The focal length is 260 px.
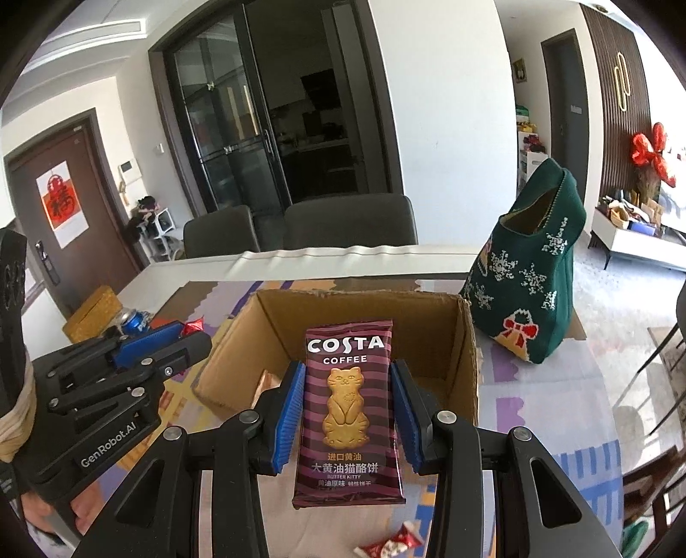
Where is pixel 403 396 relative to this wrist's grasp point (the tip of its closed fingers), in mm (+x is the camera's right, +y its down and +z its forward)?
(20, 1, -39)

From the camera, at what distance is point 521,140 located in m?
2.398

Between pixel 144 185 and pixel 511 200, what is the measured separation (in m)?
2.699

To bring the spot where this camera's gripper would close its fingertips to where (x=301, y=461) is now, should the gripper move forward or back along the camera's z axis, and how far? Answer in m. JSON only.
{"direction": "back", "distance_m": 0.040}

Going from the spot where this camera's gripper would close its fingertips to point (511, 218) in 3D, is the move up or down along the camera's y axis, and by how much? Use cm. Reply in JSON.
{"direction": "up", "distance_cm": 12.8}

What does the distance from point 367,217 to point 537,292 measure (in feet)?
1.581

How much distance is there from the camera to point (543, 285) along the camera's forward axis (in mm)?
248

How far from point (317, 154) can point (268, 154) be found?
6.187ft

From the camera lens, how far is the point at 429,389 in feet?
1.020

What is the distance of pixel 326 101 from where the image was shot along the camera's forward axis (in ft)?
8.982

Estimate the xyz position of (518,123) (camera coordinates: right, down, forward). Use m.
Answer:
(2.269, -2.274, 2.393)

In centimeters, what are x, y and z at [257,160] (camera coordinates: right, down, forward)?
(-57.4, -86.9, 147.8)

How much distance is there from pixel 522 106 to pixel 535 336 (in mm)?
3974

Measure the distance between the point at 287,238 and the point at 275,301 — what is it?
0.481 metres

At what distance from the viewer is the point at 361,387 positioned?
108 mm

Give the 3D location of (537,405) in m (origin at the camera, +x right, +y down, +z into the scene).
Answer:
(0.247, 0.142, 0.254)

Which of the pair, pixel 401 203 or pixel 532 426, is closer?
pixel 532 426

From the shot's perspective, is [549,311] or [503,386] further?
[503,386]

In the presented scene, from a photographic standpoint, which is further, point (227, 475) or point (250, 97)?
point (250, 97)

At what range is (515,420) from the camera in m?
0.251

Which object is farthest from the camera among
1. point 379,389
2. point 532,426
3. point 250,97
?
point 250,97

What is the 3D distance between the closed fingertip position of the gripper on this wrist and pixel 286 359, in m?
0.256

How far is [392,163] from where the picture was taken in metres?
1.177

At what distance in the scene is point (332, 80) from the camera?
2506mm

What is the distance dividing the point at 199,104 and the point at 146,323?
1699 millimetres

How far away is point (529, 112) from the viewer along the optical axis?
7.398 ft

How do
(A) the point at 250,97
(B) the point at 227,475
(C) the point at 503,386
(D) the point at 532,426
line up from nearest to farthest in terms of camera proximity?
(B) the point at 227,475 < (D) the point at 532,426 < (C) the point at 503,386 < (A) the point at 250,97
